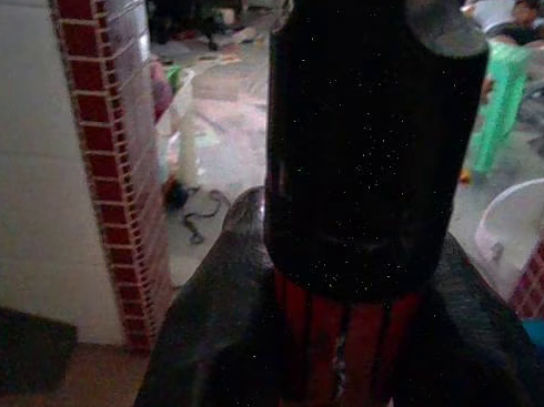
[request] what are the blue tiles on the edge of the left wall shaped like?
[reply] those tiles aren't blue, they're dark red rectangles with pale lines between them.
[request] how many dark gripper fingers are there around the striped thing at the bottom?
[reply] two of them
[request] What's the distance from my viewpoint to the point at (412,404)?
[reply] 6.6 cm
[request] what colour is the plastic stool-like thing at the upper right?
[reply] it's light green.
